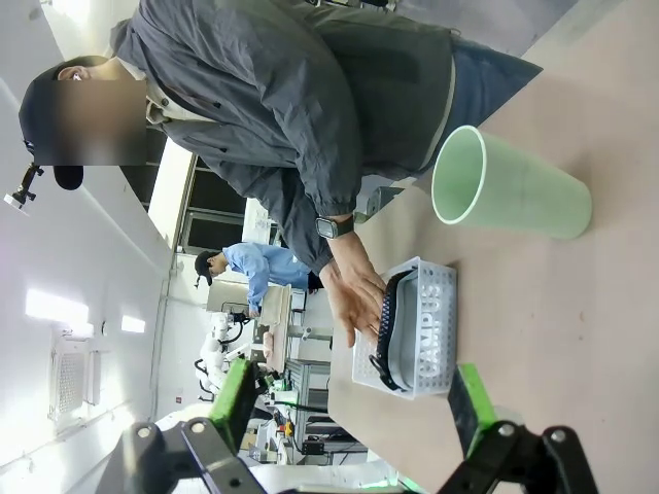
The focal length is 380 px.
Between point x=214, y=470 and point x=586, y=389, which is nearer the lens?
point x=214, y=470
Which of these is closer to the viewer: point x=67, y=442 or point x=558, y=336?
point x=558, y=336
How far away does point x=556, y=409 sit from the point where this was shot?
around 34.9 cm
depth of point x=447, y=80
around 56.5 cm
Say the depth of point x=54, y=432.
around 302.4 cm
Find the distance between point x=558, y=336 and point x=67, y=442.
around 475.7 cm
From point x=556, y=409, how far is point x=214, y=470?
around 42.0 cm
